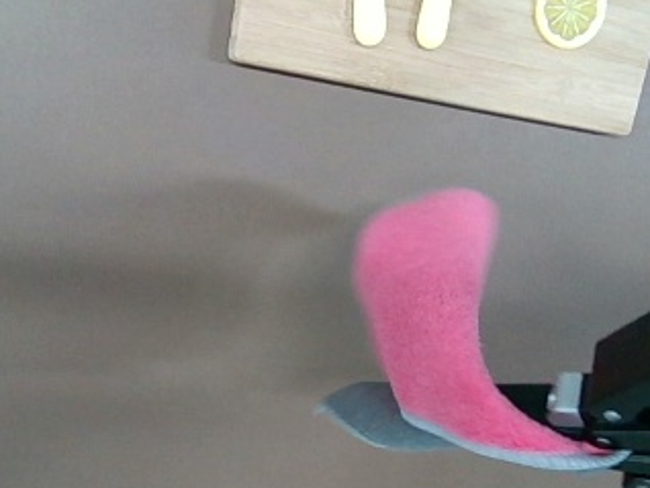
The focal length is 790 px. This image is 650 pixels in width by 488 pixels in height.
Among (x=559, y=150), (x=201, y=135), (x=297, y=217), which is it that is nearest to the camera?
(x=201, y=135)

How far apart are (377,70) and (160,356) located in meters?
0.259

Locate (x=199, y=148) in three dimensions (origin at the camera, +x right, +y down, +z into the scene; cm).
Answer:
(-8.8, -6.6, 54.8)

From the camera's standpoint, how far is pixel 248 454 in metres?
0.610

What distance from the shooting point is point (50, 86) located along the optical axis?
499 millimetres

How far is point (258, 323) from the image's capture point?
1.942ft

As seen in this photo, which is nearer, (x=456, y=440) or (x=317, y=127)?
(x=456, y=440)

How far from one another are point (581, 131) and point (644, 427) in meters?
0.372

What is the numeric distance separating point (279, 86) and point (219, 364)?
0.677 ft

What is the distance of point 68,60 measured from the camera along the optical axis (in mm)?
501

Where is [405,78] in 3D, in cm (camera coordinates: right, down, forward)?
(5.7, -12.0, 59.8)

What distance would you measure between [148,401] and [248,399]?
78 mm

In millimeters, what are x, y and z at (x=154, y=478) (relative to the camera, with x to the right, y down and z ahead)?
(-129, 178, 581)

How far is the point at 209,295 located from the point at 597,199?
344 mm

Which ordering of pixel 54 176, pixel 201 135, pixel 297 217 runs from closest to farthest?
pixel 54 176
pixel 201 135
pixel 297 217

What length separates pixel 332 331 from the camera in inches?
24.35

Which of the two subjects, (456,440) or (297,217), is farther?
(297,217)

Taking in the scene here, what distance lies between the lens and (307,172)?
0.585 metres

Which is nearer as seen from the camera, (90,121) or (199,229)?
(90,121)

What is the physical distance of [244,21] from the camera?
1.763 feet

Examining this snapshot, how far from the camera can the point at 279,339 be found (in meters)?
0.602

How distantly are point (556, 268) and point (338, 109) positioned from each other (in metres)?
0.246

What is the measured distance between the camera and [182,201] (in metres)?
0.550
